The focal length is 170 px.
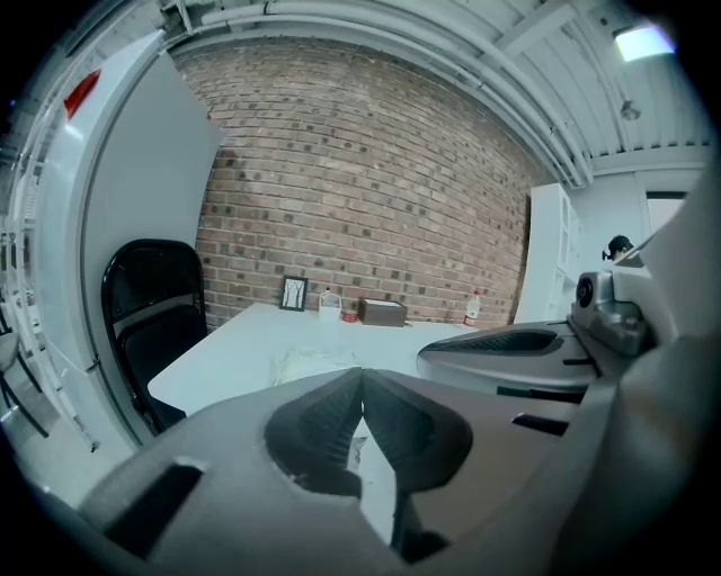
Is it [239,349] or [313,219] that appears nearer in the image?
[239,349]

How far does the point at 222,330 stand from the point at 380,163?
953 millimetres

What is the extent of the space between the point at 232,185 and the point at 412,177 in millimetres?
888

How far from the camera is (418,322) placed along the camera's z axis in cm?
88.3

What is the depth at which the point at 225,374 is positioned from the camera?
270mm

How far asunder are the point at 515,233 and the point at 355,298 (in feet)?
4.343

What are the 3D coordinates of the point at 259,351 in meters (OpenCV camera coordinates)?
(-0.255, 0.169, 0.379)

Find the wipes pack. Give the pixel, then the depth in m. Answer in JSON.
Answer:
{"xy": [308, 362], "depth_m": 0.281}

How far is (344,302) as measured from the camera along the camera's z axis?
0.814 metres

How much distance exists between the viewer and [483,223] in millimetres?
923

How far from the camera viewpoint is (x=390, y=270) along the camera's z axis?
32.96 inches

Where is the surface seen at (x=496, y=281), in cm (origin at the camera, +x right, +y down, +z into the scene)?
(97.1, -2.4, 102.3)

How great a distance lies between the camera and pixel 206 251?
630 millimetres

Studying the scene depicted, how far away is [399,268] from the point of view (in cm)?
84.6

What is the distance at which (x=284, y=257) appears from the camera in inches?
28.38

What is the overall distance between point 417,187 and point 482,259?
24.81 inches

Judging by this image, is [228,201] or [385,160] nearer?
[228,201]

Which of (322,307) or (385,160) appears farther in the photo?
(385,160)
